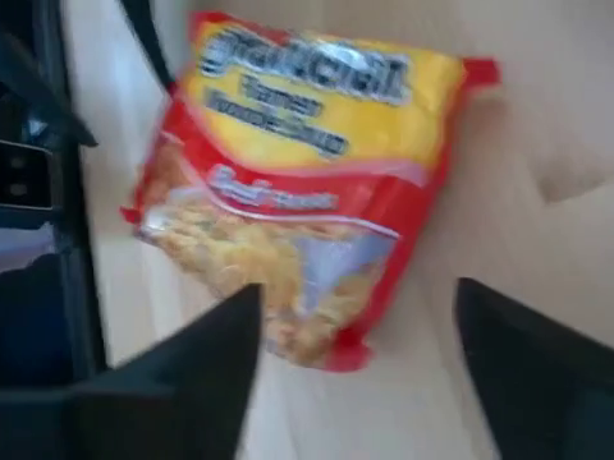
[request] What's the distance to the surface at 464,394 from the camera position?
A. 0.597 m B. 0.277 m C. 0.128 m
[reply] C
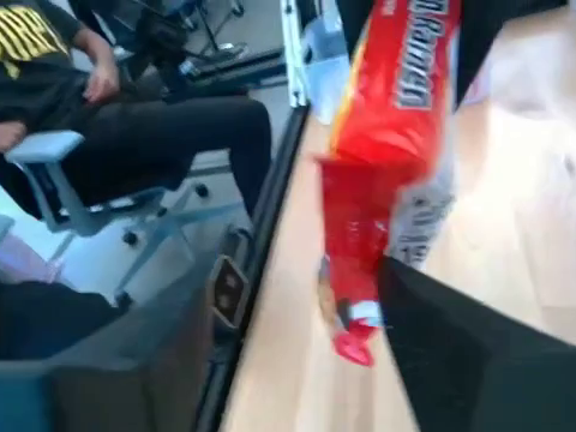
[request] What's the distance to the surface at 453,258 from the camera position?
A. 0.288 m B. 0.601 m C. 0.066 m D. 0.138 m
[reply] A
